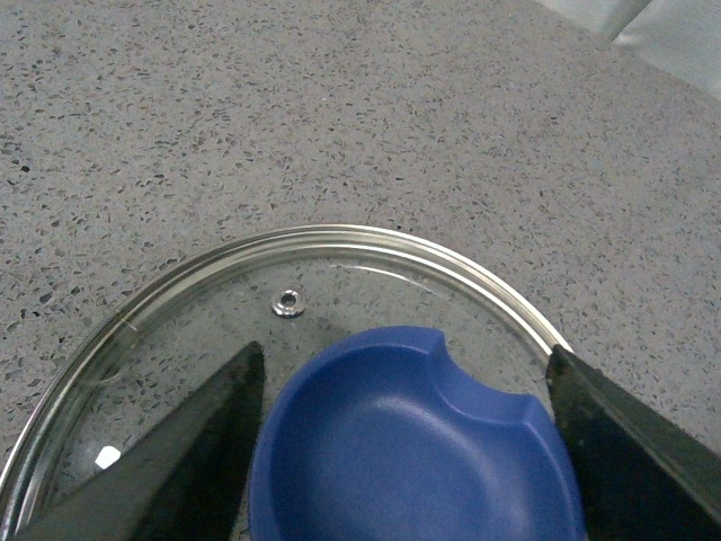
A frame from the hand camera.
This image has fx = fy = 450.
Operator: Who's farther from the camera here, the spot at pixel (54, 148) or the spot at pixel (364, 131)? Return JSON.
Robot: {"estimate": "spot at pixel (364, 131)"}
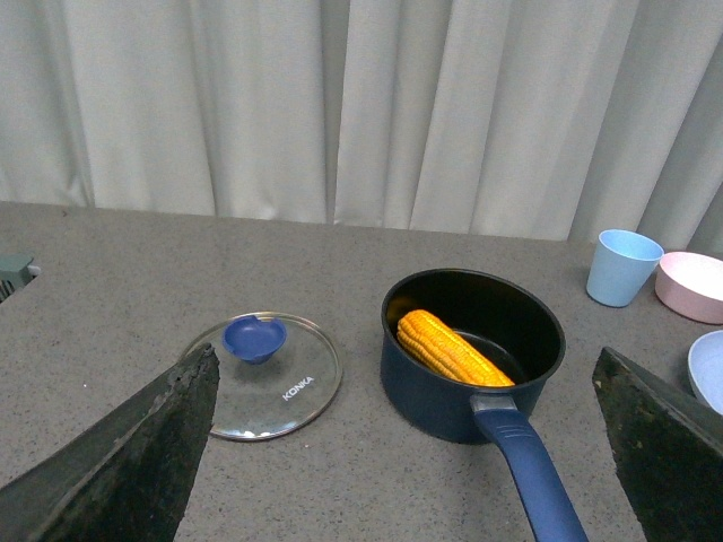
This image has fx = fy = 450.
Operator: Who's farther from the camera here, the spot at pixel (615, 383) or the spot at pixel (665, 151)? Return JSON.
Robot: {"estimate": "spot at pixel (665, 151)"}
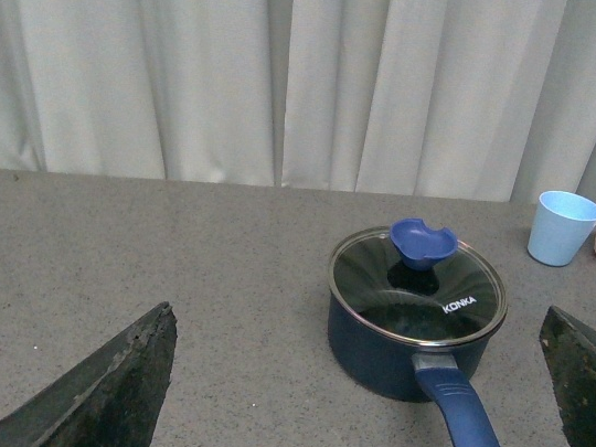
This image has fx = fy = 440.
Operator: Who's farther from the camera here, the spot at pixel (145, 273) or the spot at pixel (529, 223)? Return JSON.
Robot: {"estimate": "spot at pixel (529, 223)"}
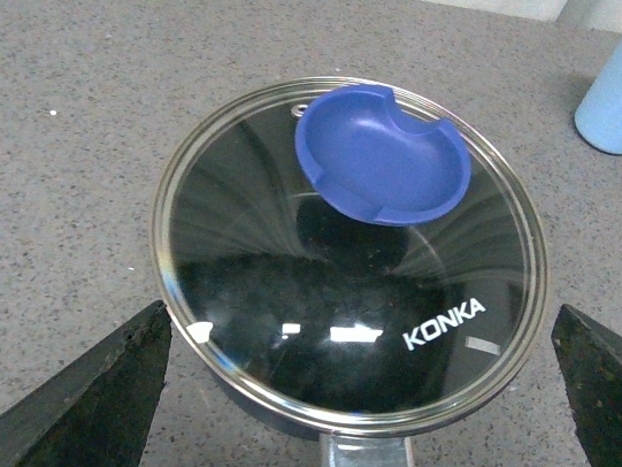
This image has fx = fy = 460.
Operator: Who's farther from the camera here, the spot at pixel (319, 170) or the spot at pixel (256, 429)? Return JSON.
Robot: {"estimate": "spot at pixel (256, 429)"}
